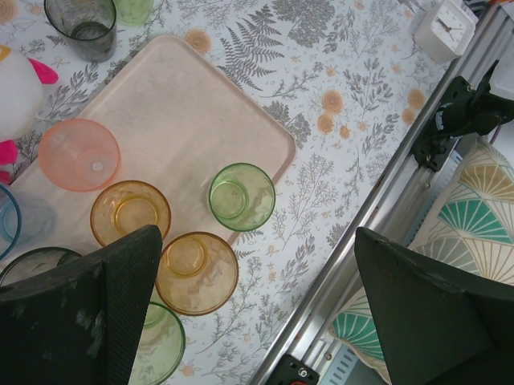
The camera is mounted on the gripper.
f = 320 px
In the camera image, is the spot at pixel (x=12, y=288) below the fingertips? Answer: yes
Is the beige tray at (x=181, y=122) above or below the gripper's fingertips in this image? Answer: above
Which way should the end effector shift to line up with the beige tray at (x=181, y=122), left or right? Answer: left
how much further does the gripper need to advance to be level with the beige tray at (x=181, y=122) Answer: approx. 28.7 cm
